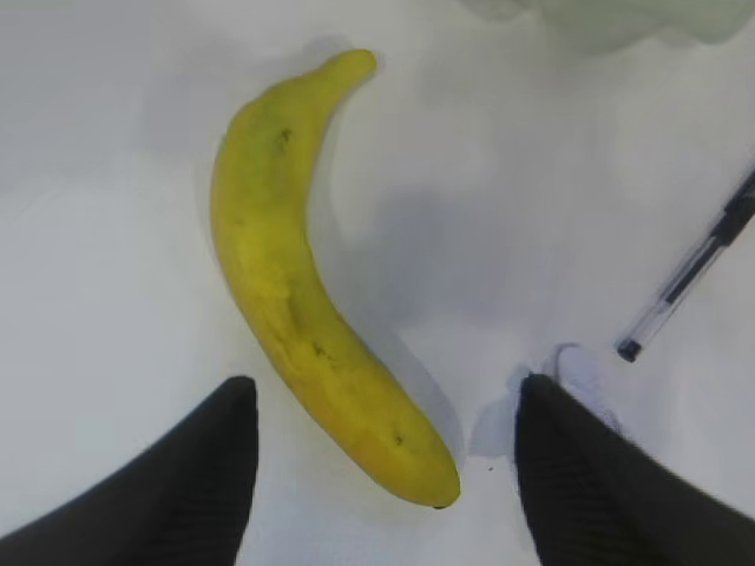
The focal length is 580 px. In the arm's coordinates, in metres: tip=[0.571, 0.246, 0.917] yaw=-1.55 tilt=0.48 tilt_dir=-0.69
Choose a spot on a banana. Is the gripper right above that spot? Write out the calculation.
Banana: pixel (266, 159)
Going straight down, the gripper lands at: (302, 347)
Offset right in the image ≈ -0.014 m
Offset up in the image ≈ 0.068 m
Image right, in the arm's axes = (cos(yaw), sin(yaw)) = (cos(-1.55), sin(-1.55)) = (0.021, -1.000)
Image up, in the arm's axes = (-sin(yaw), cos(yaw)) = (1.000, 0.021)
Move = offset right × image right + offset up × image up = -0.014 × (0.021, -1.000) + 0.068 × (1.000, 0.021) = (0.068, 0.015) m
New position = tip + move = (0.571, 0.246) + (0.068, 0.015) = (0.639, 0.261) m
Length of the move = √(0.068² + 0.015²) = 0.070 m
Lined up (within 0.02 m)? 0.070 ≥ 0.02, so no
